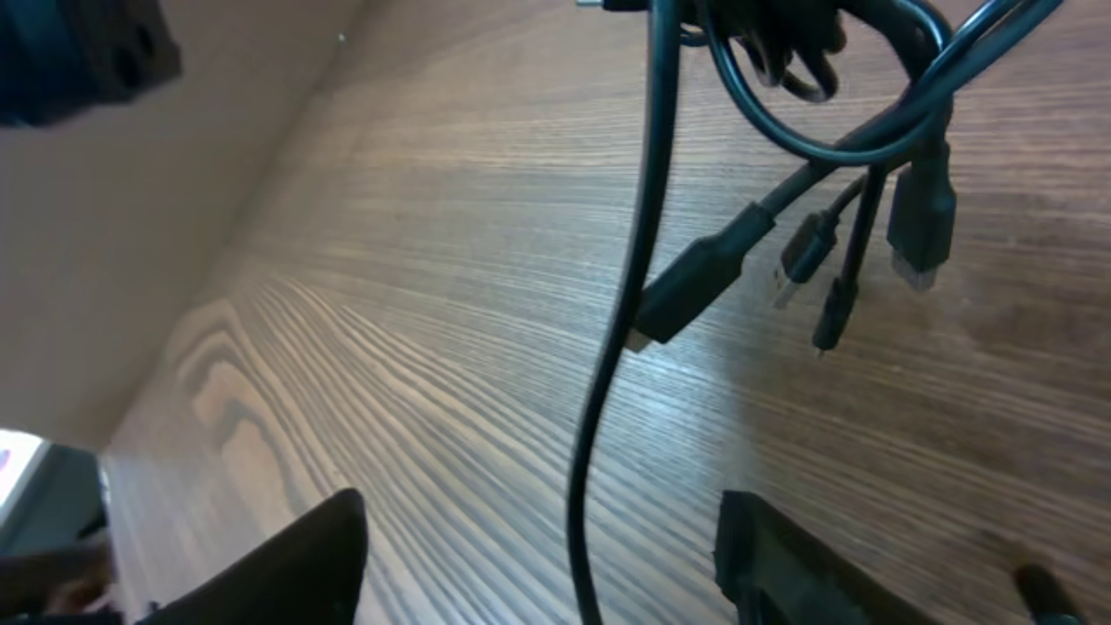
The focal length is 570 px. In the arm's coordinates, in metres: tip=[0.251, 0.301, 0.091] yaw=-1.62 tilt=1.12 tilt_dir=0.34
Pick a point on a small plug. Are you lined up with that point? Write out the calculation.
Small plug: at (842, 289)
Where the gripper would land if it went straight down: (764, 578)
Offset right in the image ≈ 0.043 m
Offset up in the image ≈ 0.080 m
Image right, in the arm's axes = (cos(yaw), sin(yaw)) = (cos(-1.62), sin(-1.62)) = (-0.049, -0.999)
Image up, in the arm's axes = (-sin(yaw), cos(yaw)) = (0.999, -0.049)
Move = offset right · image right + offset up · image up = 0.043 · (-0.049, -0.999) + 0.080 · (0.999, -0.049) = (0.078, -0.047) m
New position = tip + move = (0.251, 0.301) + (0.078, -0.047) = (0.329, 0.254) m
Length of the move = √(0.078² + (-0.047)²) = 0.091 m
Lined up (within 0.02 m)? 0.091 ≥ 0.02, so no
